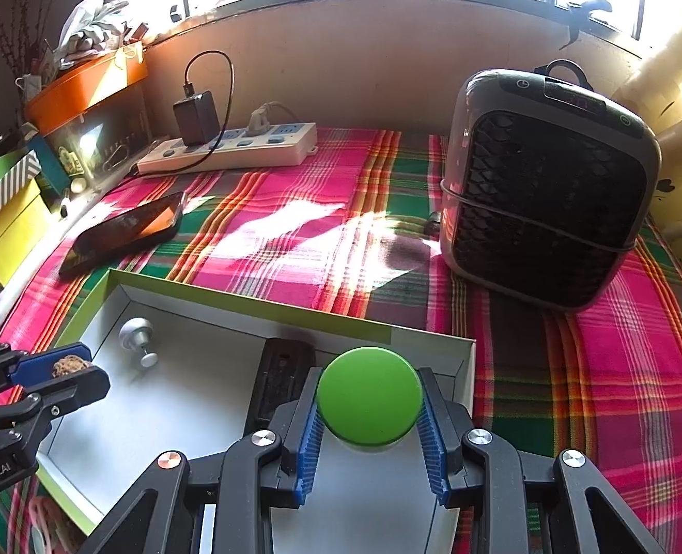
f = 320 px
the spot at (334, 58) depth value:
14.6 in
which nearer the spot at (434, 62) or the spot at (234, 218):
The spot at (234, 218)
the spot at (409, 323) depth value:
7.1 in
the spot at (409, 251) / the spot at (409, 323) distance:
2.4 in
